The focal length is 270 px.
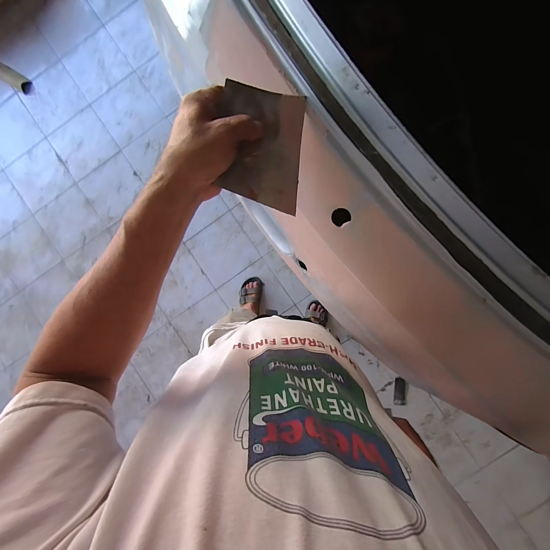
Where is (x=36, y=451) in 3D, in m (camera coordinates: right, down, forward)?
(-0.166, 0.123, 0.190)

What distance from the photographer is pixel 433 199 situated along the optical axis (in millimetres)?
302

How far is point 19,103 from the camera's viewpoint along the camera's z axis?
4.844 ft

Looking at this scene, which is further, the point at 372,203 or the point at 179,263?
the point at 179,263

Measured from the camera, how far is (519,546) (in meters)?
1.343

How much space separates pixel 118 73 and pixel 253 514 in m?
1.954

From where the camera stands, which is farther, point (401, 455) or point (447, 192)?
point (447, 192)

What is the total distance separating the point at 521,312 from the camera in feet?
1.020

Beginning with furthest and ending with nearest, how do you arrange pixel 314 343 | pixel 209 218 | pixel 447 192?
pixel 209 218, pixel 314 343, pixel 447 192

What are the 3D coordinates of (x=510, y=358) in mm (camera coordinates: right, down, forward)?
(294, 104, 341)

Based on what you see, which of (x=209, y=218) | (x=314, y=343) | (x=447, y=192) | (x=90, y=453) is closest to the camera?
(x=90, y=453)

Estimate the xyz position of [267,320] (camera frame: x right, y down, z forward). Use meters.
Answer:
(-0.013, 0.076, 0.458)

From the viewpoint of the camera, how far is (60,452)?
7.70 inches

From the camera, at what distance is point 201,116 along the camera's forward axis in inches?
10.23

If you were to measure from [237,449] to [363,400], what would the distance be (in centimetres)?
16.2

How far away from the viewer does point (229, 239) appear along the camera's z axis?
1.418 meters

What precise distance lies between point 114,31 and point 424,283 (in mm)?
2011

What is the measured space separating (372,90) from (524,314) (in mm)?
302

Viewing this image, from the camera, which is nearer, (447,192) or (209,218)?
(447,192)

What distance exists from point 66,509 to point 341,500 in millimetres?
176

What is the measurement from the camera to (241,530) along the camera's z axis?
0.519 ft

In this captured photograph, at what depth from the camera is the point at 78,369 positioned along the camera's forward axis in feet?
0.911

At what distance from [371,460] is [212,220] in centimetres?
132.0
